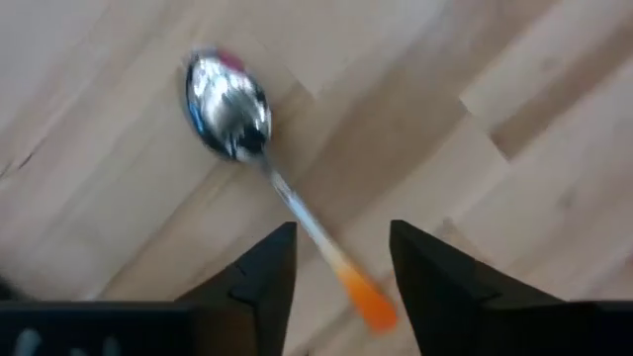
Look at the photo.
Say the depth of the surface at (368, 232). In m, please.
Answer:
0.157
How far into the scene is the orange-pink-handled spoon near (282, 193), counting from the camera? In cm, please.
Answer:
15.0
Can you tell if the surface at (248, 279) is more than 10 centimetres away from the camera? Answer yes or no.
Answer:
no
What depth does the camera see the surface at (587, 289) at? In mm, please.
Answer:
170
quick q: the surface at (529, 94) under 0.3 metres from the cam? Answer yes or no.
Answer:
yes
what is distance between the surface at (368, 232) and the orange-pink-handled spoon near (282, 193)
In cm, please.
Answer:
4.6
